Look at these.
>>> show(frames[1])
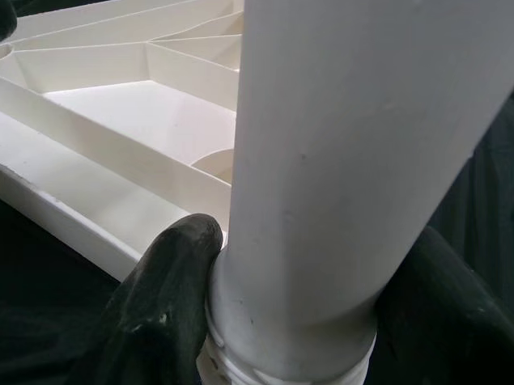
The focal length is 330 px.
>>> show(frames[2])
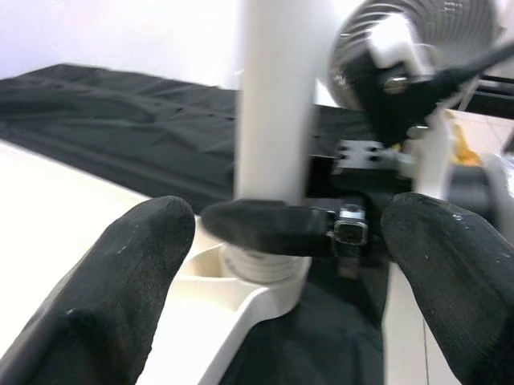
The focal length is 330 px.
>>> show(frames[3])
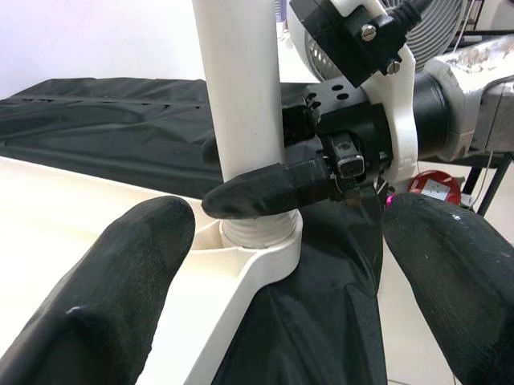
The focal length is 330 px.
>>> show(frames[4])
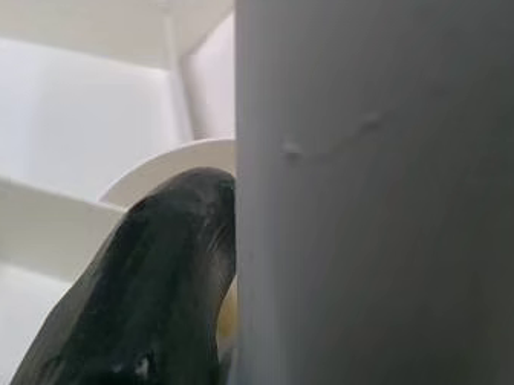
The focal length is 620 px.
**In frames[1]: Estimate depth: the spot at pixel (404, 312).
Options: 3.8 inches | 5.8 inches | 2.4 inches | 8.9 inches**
2.4 inches

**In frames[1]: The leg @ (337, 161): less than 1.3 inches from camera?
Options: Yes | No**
No

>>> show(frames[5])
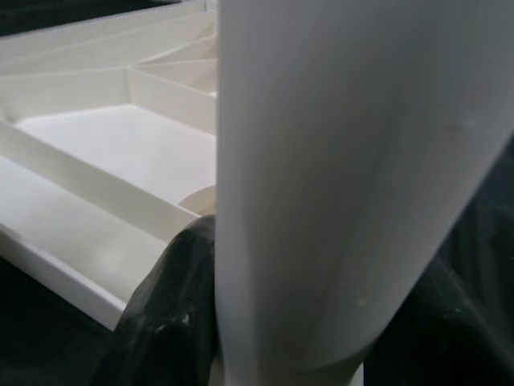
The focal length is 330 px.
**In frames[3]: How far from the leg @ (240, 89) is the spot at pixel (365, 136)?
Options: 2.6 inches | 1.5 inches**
2.6 inches

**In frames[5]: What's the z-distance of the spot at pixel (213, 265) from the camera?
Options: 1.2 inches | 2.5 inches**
2.5 inches

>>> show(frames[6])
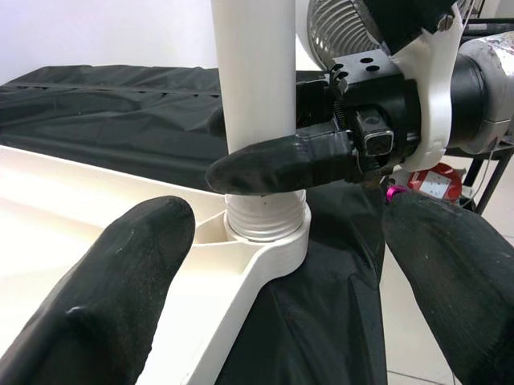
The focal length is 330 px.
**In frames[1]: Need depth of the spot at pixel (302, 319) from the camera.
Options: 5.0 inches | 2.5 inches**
2.5 inches

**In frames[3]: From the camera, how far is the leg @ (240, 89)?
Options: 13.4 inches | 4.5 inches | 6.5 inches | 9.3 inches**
6.5 inches

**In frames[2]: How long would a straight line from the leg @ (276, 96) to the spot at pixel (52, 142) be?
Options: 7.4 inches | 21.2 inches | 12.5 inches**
12.5 inches

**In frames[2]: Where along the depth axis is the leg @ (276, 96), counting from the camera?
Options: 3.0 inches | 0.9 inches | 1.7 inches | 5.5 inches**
5.5 inches

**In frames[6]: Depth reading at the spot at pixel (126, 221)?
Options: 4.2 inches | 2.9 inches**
2.9 inches

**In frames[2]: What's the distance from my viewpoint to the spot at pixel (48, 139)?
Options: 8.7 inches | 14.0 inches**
14.0 inches

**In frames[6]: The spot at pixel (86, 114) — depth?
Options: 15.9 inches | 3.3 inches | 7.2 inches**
15.9 inches

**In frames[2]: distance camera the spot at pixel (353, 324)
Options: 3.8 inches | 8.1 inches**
8.1 inches

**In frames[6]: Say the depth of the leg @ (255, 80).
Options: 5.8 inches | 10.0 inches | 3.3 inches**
5.8 inches

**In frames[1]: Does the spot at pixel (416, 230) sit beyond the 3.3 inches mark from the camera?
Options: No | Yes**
No

